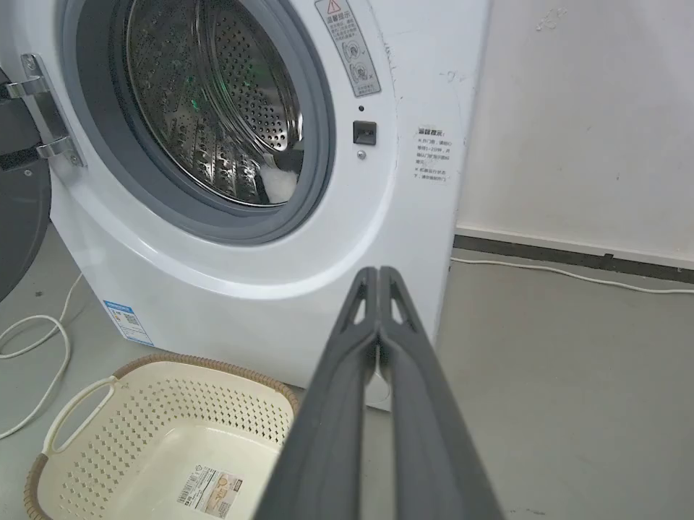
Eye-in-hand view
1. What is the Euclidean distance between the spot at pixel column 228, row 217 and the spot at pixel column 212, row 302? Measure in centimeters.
13.6
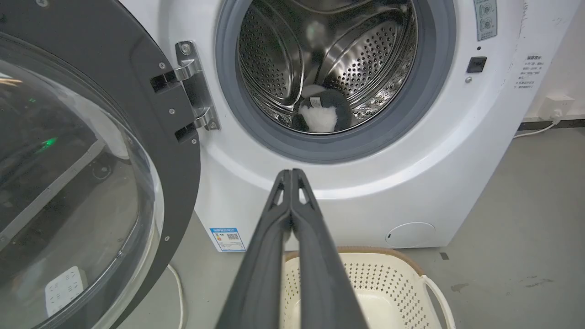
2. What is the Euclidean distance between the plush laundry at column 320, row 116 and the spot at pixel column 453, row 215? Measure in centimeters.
37.7
